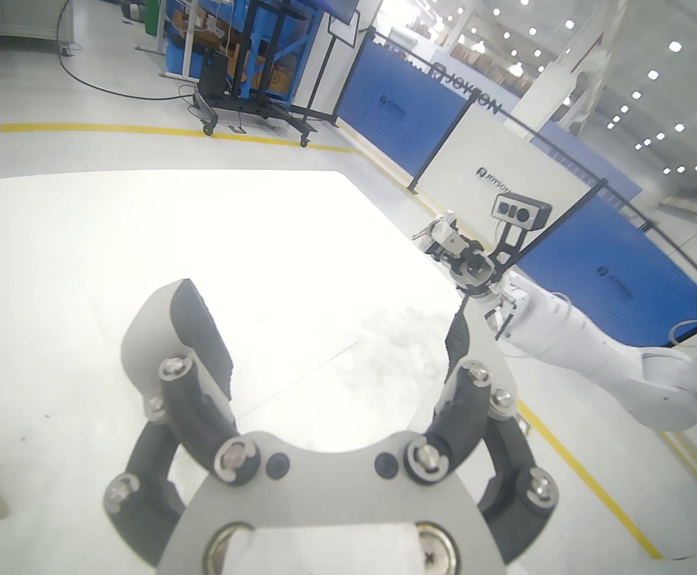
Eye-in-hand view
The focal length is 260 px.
Question: How far away does the white panel at pixel (x=493, y=176) sit from the point where this was shot, in m?
Answer: 2.55

Question: Of the end blue panel at pixel (x=615, y=277) and the blue barrier panels at pixel (x=393, y=105), which one is farther from the camera?
Answer: blue barrier panels

Question: What's the depth of point (x=411, y=171) in this frame, in m?
Answer: 3.06

Question: How far away does point (x=135, y=158) sit from the point where this was shot, in m?
Answer: 1.40

Question: From where the camera sits, does point (x=429, y=155) lie nearer than point (x=553, y=425)?
Answer: no

Question: How far is it from the blue barrier panels at pixel (x=393, y=105) over to the end blue panel at pixel (x=615, y=277), in m?
Answer: 2.84

Question: Find the depth of point (x=569, y=478). Use m.
Answer: 1.33

